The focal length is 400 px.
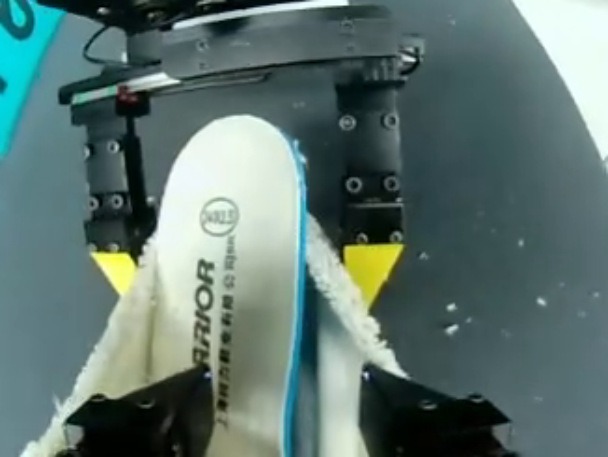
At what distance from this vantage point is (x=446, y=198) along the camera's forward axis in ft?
0.585

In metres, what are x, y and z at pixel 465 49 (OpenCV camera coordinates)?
(0.102, -0.112, 0.214)

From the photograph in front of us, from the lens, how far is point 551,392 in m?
0.138

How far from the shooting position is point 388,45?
0.354 ft

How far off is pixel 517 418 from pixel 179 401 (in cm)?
13.7

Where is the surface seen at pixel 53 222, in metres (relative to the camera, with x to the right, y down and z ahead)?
(-0.150, -0.004, 0.203)

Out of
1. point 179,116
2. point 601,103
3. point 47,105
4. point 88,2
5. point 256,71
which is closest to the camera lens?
point 88,2

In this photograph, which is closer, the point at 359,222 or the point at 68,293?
the point at 359,222

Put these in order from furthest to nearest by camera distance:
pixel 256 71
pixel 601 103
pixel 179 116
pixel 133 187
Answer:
pixel 601 103, pixel 179 116, pixel 133 187, pixel 256 71

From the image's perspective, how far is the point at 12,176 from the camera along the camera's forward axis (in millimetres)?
224

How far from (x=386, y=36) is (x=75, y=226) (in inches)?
7.46

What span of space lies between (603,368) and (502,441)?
0.120 metres

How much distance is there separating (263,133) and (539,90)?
17.7 cm

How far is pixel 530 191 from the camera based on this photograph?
175 mm

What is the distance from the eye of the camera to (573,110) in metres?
0.191

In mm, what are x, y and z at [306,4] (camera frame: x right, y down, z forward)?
(2, -69, 108)

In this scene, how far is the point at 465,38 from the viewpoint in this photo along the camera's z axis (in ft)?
0.718

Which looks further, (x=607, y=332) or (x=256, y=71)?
(x=607, y=332)

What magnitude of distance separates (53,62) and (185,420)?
0.322 metres

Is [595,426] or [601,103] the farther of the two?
[601,103]

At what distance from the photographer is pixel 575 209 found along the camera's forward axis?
168 millimetres

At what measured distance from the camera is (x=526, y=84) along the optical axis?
200 mm

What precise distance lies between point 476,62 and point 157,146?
197 mm
